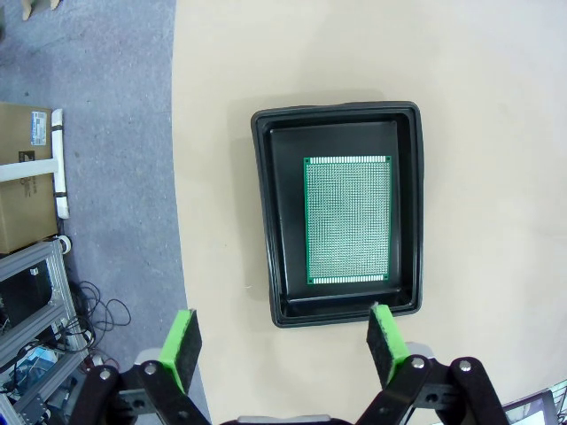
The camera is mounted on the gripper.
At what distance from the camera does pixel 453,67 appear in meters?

0.252 m

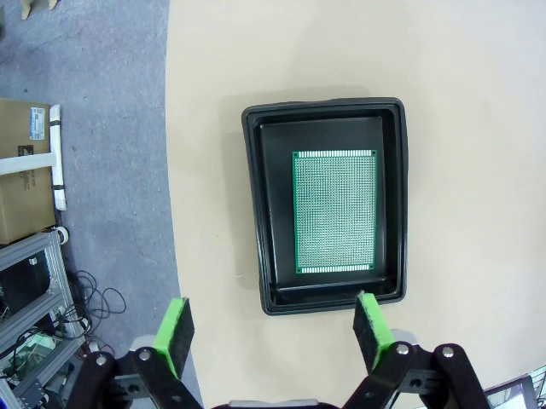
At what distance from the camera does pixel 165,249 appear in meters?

1.223 m

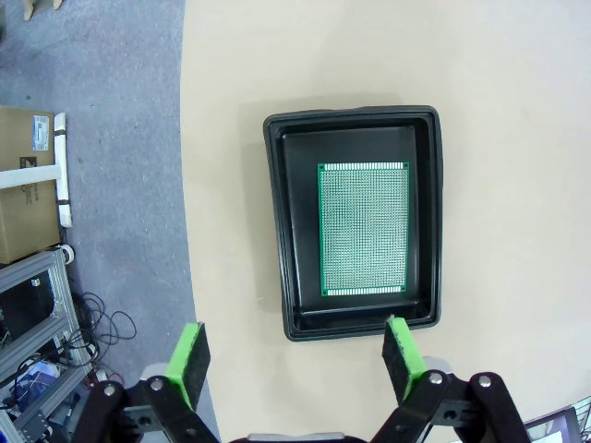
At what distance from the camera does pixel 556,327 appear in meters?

0.304 m

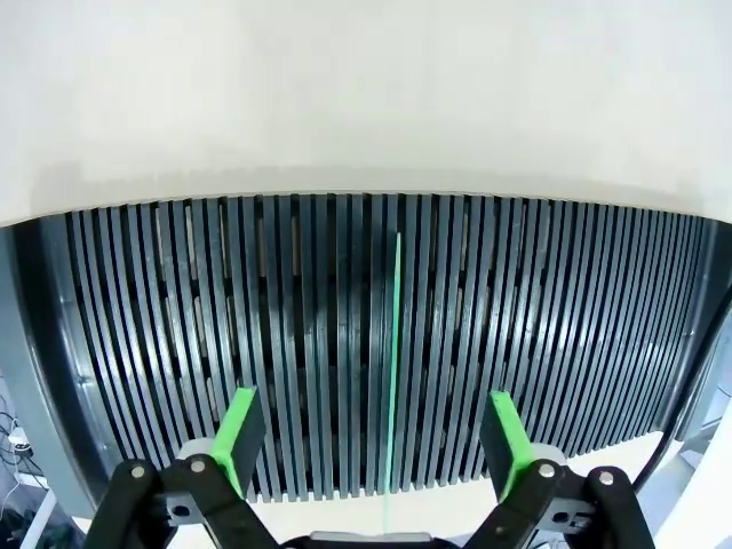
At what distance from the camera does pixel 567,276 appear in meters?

0.209 m

